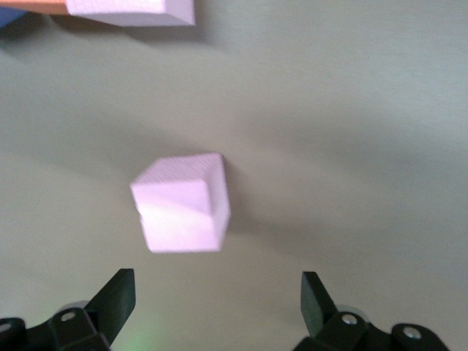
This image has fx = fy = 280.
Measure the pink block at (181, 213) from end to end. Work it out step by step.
True size: about 8.3 cm
Edges: (176, 157), (185, 251)
Size in the image = sqrt((185 - 176)^2 + (251 - 157)^2) = 94 px
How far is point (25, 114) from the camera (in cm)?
26.4
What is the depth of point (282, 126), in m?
0.24
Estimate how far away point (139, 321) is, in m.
0.36
